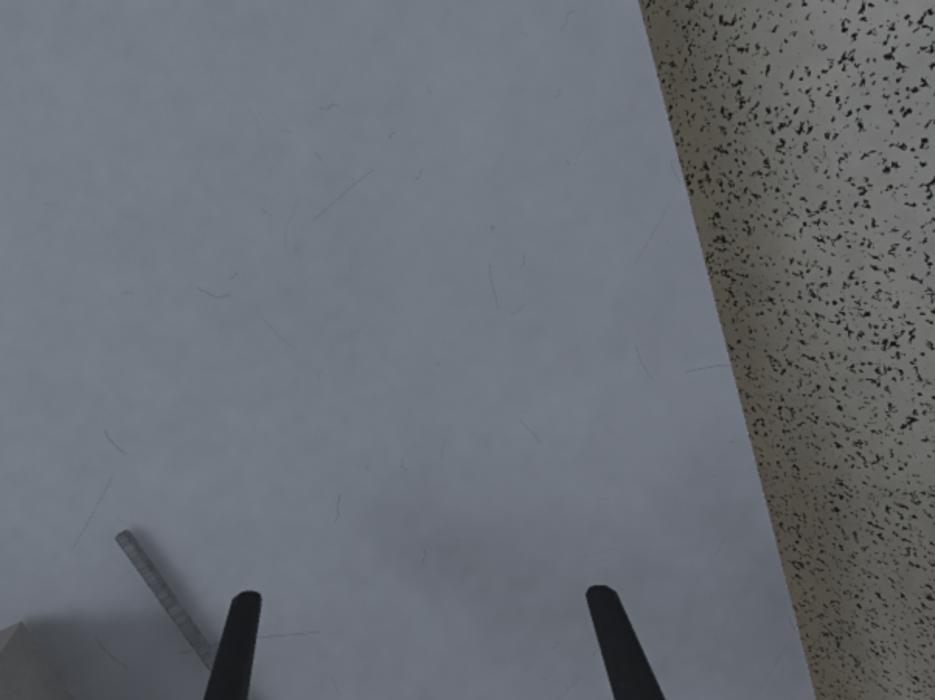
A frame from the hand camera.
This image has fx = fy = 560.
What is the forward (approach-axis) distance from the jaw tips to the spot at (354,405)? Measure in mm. 55mm.
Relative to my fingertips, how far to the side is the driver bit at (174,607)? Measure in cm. Left: 6.9cm.
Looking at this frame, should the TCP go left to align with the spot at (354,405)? Yes.
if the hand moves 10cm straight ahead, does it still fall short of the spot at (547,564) No.
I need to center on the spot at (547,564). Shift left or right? Right.
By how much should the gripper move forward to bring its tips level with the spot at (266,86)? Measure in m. 0.092m.
